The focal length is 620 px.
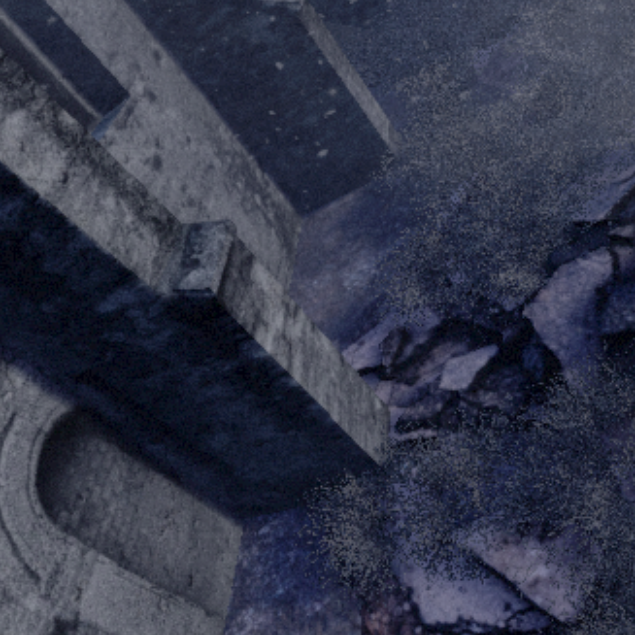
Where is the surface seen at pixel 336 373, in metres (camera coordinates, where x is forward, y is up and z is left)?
(4.32, -0.40, -0.13)

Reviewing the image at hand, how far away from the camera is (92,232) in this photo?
3.13m

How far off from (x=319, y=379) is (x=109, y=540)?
5.77 feet

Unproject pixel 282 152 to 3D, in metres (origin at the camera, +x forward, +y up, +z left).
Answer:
(7.57, 1.99, 0.44)

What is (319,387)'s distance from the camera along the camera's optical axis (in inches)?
159

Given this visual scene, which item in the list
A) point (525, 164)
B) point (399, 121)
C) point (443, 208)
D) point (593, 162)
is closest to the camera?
point (593, 162)

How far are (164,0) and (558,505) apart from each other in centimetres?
598

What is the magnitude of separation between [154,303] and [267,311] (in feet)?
2.31

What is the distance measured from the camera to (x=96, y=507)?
4018mm

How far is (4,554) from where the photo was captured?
134 inches

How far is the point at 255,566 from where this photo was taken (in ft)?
15.8

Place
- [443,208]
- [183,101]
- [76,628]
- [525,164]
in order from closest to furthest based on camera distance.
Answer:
[76,628] < [525,164] < [443,208] < [183,101]

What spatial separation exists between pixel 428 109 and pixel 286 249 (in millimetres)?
2304

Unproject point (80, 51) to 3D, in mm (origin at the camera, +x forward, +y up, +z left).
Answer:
(5639, 2426, 2178)

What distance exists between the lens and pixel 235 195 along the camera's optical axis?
6.92 metres

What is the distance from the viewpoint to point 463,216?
5501 mm

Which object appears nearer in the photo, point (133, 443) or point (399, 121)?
point (133, 443)

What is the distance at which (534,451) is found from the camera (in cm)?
374

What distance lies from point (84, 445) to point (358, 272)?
3.48m

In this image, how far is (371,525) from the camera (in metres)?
4.26

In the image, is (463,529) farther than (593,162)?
No

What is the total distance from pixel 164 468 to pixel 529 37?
5.89m

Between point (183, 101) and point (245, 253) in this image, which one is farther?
point (183, 101)
